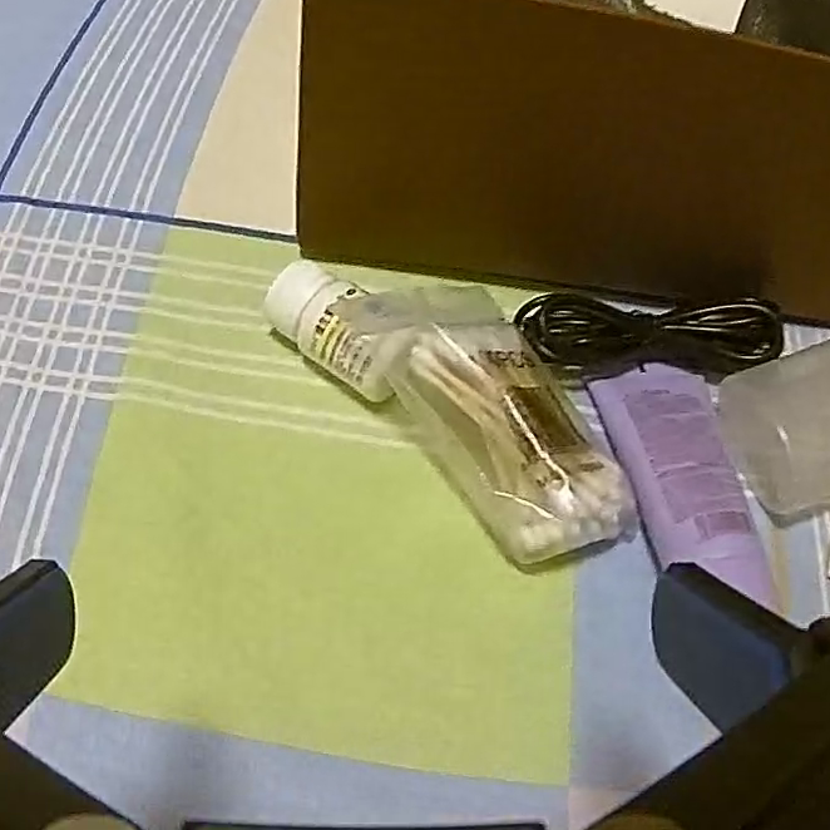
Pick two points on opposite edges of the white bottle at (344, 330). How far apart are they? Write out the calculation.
Real size ≈ 4.4 cm
Edges: (274, 283), (388, 360)
Size in the image = √((388 − 274)² + (360 − 283)²) = 138 px
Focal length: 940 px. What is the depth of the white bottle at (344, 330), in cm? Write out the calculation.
Depth = focal length × real size / size in the image = 940 × 4.4 / 138 = 30.0 cm
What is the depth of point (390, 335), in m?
0.280
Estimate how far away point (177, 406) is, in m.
0.289
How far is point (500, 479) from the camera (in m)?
0.259
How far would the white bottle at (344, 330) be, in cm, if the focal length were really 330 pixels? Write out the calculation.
Depth = focal length × real size / size in the image = 330 × 4.4 / 138 = 10.5 cm
